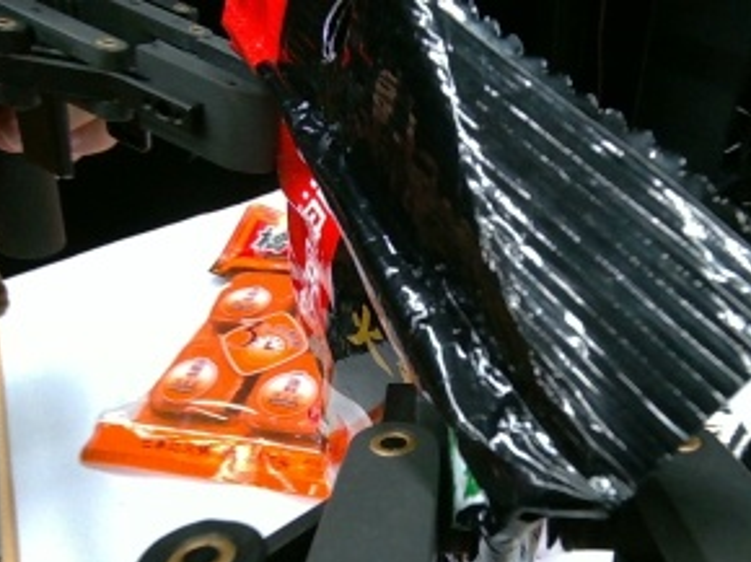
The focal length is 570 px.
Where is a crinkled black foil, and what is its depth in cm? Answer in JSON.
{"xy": [586, 306], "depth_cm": 6.0}
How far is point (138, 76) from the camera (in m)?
0.152
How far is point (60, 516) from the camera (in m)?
0.316
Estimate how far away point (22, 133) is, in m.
0.172
